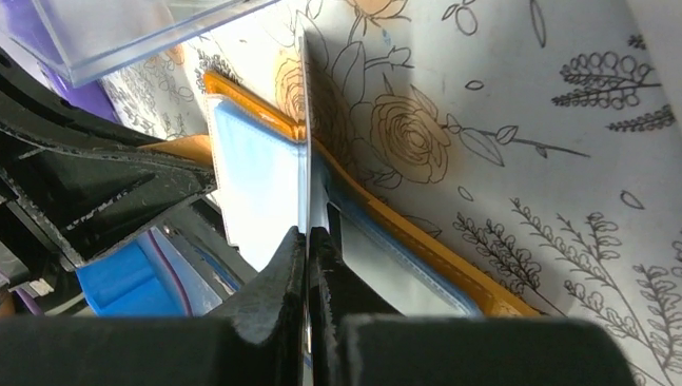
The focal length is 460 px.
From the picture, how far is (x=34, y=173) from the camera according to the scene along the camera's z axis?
0.194 metres

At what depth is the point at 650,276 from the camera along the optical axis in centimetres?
9.0

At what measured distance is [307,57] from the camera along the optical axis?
0.134 m

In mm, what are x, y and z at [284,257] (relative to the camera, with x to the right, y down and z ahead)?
(-14, 16, 113)

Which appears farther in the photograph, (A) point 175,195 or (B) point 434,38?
(A) point 175,195

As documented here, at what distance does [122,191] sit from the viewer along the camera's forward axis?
8.50 inches

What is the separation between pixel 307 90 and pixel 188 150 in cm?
11.5

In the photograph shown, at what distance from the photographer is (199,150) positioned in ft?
0.759

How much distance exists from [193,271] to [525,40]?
0.446m

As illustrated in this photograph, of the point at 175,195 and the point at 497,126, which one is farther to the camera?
the point at 175,195

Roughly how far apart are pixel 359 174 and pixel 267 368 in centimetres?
10.3

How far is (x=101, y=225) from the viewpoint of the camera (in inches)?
8.71

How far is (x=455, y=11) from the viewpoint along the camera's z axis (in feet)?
0.298

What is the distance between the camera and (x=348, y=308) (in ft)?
0.271

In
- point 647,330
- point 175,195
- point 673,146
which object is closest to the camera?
point 673,146

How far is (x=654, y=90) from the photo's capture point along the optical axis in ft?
0.238

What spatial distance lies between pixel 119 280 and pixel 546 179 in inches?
32.05

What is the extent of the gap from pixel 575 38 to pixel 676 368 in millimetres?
70

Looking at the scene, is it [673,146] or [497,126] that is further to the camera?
[497,126]

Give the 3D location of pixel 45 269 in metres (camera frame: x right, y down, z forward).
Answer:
(-0.136, 0.035, 0.201)

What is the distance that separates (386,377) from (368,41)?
0.315 ft

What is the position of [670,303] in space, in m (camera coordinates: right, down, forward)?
(0.062, 0.021, 0.090)

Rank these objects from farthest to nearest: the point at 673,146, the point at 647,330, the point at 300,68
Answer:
1. the point at 300,68
2. the point at 647,330
3. the point at 673,146
